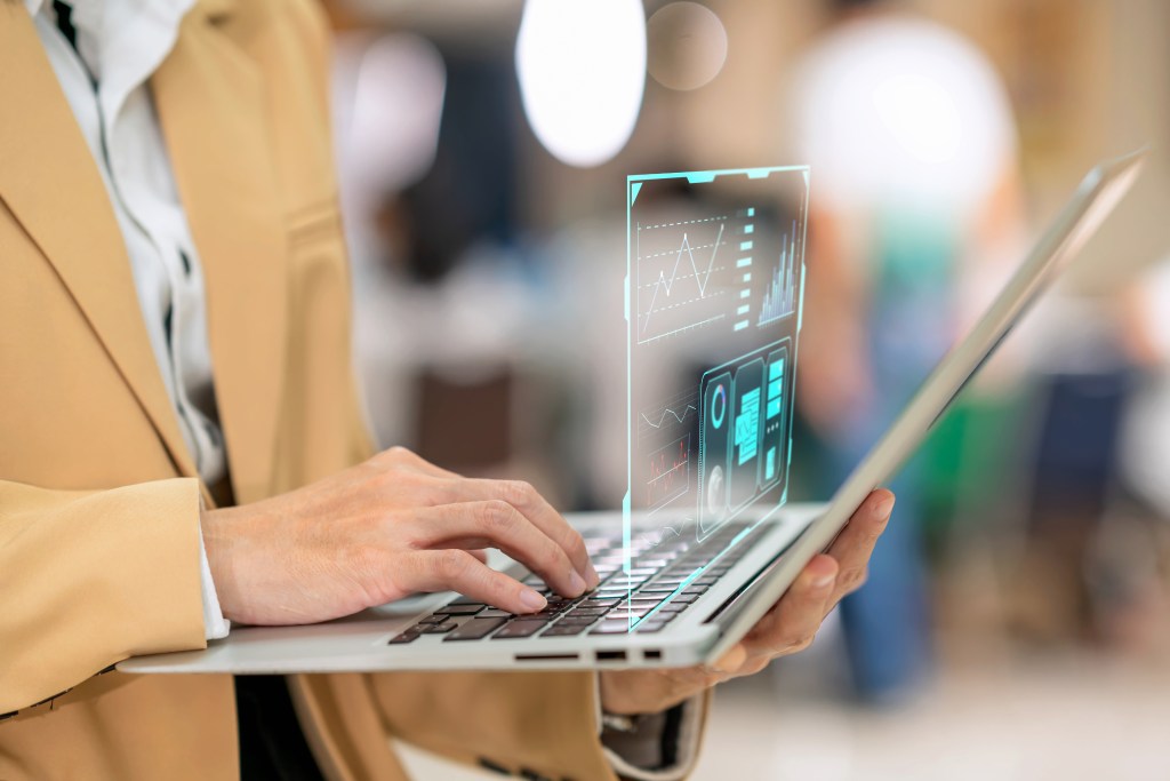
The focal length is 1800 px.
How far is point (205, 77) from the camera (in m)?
0.833
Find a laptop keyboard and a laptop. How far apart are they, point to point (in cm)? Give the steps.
Laptop keyboard: at (611, 599), depth ≈ 67.3 cm
Laptop: at (686, 452), depth ≈ 65.0 cm
Gap across the image ≈ 6.2 cm
Depth gap = 67.3 - 65.0 = 2.3 cm
Straight-line distance = √(gap across the image² + depth gap²) = √(6.2² + 2.3²) = 6.6 cm
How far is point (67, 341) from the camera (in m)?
0.703
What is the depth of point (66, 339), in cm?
70.2
